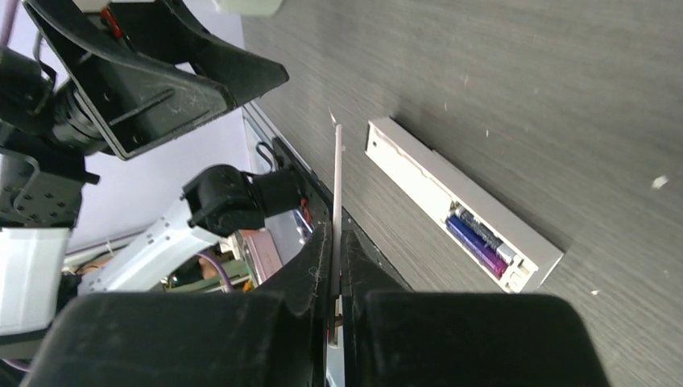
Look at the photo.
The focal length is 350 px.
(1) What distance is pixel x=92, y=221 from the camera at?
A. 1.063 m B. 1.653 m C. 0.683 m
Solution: C
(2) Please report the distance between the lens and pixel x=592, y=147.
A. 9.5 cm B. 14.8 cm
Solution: B
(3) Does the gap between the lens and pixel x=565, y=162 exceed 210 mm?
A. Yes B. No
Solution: B
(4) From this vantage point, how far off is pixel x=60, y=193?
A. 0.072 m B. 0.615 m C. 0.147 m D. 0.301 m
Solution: D
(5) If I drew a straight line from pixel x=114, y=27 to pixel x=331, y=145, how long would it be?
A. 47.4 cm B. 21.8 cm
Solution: B
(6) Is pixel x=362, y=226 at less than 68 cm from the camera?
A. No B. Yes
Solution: B
